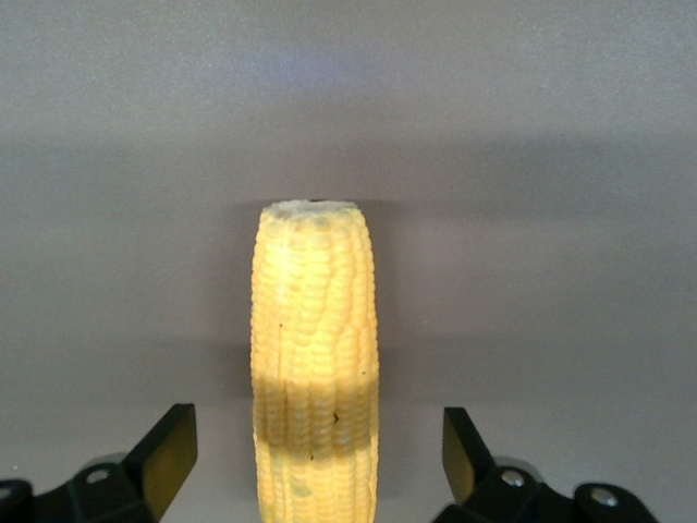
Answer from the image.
farthest of the surface at 145,161 and the surface at 402,360 - The surface at 402,360
the corn at 316,348 depth estimate - 13.6 cm
the surface at 232,138 depth (from camera) - 15.6 cm
